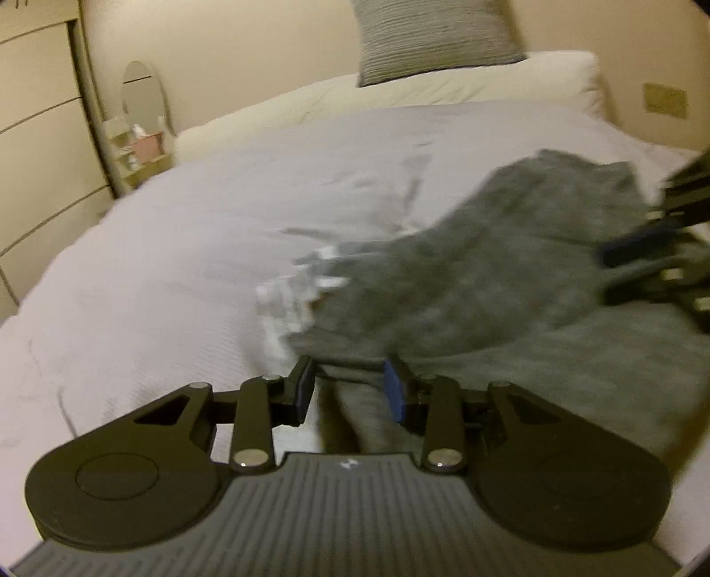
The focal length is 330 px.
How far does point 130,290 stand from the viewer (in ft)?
0.865

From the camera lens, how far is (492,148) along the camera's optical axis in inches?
14.77

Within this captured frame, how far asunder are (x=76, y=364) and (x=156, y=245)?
0.163 meters

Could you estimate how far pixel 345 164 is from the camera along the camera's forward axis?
454 millimetres

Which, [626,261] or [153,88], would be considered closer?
[626,261]

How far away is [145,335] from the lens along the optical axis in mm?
220

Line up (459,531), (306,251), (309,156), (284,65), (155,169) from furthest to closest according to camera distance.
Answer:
(155,169), (284,65), (309,156), (306,251), (459,531)

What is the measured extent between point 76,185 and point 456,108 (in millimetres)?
2038

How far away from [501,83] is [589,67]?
253mm

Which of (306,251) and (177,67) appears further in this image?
(177,67)

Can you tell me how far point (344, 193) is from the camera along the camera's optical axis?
1.218ft

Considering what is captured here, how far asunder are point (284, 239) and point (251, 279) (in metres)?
0.061

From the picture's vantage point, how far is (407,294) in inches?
5.89

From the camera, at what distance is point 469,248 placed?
15.5 cm

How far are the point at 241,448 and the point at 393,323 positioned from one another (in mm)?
97

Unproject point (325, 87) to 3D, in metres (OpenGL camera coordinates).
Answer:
(-0.076, 0.555, -0.810)

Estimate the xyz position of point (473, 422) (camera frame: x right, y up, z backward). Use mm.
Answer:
(34, -39, -83)

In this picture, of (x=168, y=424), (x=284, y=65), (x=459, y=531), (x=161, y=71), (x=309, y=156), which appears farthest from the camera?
(x=161, y=71)

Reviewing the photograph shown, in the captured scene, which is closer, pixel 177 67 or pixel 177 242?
pixel 177 242

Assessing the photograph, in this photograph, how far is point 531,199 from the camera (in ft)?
0.541

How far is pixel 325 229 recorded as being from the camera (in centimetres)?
30.1

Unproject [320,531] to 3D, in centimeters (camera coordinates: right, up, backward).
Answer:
(-0.5, -3.9, -4.1)

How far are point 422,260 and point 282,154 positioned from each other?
19.80 inches
